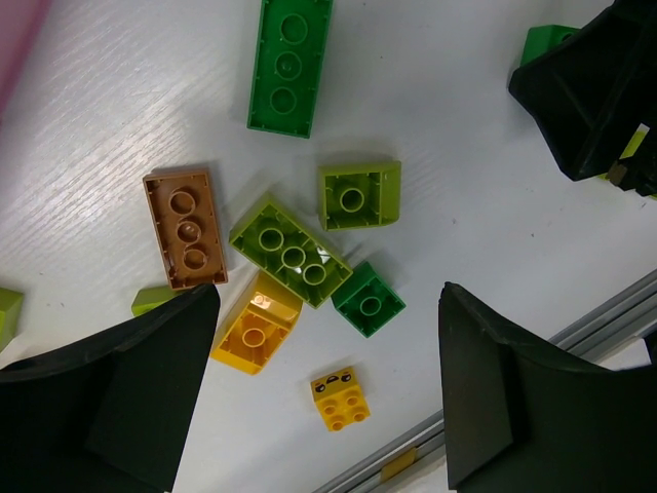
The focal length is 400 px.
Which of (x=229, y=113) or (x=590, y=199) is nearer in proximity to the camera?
(x=229, y=113)

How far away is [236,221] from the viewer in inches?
8.87

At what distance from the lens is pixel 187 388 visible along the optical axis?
0.12 m

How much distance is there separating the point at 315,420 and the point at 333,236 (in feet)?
0.47

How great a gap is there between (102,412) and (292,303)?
0.505ft

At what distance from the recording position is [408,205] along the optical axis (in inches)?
9.53

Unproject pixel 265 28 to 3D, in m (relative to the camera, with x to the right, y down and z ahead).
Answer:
(-0.029, -0.103, 0.185)

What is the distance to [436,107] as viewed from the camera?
8.73 inches

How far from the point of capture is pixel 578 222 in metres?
0.27

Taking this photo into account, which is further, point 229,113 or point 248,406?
point 248,406

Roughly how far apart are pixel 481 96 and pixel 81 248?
23.5 centimetres

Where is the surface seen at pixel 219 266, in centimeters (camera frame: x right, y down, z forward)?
(-6.1, 0.9, 22.4)

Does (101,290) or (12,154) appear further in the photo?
(101,290)

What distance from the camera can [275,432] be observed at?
293 millimetres

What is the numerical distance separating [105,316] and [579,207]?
306mm

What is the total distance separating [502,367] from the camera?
7.9 centimetres

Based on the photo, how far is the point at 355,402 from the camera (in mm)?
269

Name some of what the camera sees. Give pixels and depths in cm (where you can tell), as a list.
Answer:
- small yellow brick (340, 397): 26.7 cm
- white sticker (644, 128)
